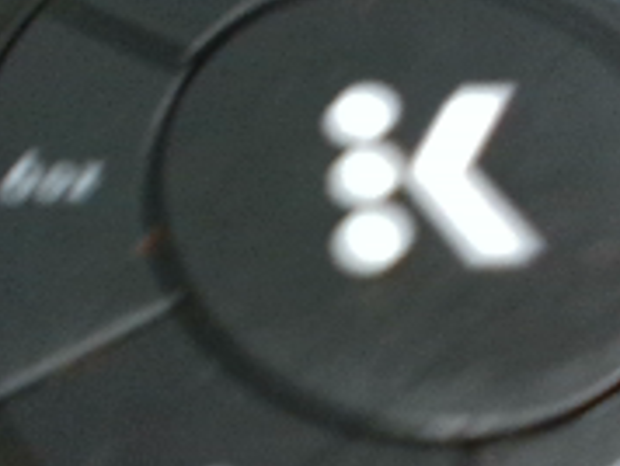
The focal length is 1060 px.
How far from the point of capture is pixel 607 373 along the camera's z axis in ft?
0.223

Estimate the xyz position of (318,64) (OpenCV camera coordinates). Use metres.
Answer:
(0.001, -0.013, 0.080)

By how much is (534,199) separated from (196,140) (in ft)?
0.080

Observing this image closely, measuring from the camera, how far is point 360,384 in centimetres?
6.6

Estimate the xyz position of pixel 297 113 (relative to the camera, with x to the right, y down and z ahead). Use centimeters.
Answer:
(-0.1, -0.9, 7.8)

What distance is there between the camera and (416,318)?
0.227 feet

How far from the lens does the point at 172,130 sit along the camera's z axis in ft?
0.250

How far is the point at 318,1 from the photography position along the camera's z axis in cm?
8.4

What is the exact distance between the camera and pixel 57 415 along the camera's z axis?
0.211ft

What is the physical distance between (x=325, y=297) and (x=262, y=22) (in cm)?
2.5

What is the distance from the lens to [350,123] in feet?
0.255

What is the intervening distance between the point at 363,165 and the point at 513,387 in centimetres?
1.9

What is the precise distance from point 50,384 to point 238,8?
0.111ft

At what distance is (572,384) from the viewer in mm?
67

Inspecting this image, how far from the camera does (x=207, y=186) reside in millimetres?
74

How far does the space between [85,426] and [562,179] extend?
0.037 metres

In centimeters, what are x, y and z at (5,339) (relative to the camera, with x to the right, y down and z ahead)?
(-1.9, 0.7, 6.7)
